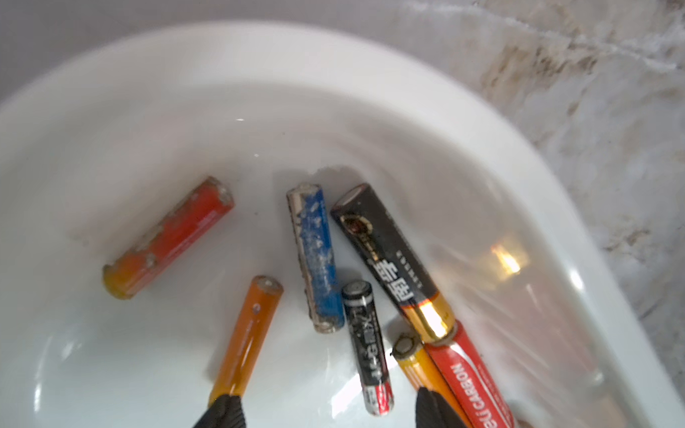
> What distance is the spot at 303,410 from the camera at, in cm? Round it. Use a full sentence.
The distance from the camera to the spot at 303,410 is 12 centimeters.
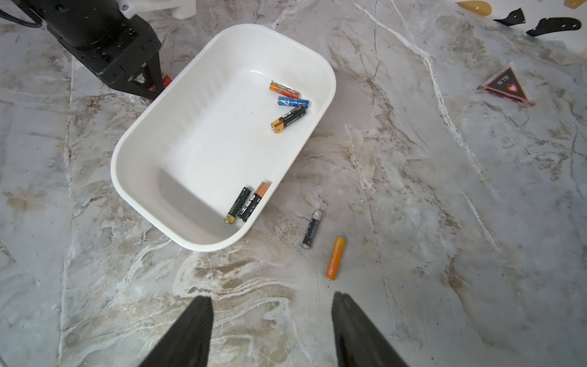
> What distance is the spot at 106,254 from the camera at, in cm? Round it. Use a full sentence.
The distance from the camera to the spot at 106,254 is 25 centimeters.
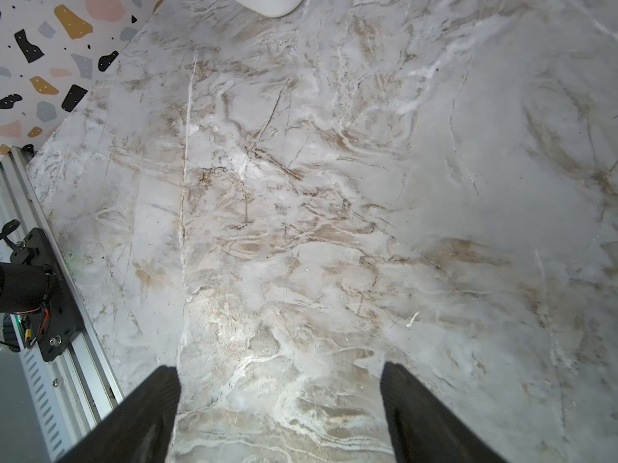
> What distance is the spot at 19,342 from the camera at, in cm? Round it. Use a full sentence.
The distance from the camera to the spot at 19,342 is 34 centimeters.
